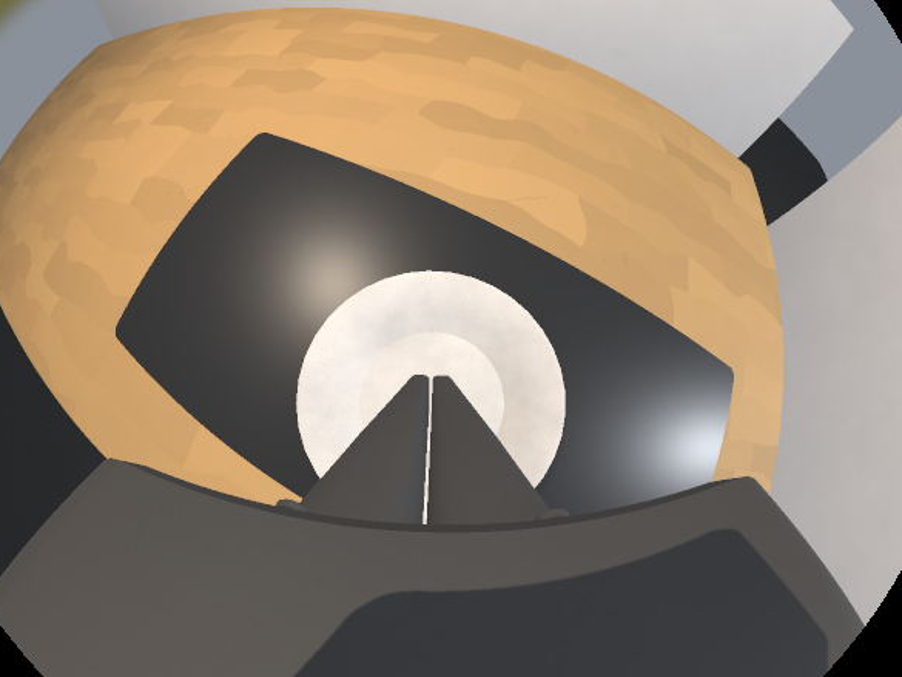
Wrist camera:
Fingertips to the plate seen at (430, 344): how far?
=> ~97 mm
Which direction and how far sideways to align the fingertips with point (409, 122)?
=> Left 24 mm
To get the tool pointing straight at point (389, 74), which way do I go and by how much?
=> Left 49 mm / up 198 mm
To get my fingers lined up with point (574, 164), which way and how far do I move sideways?
=> Right 123 mm
How far away from the viewer does point (409, 122) sit?
=> ~260 mm
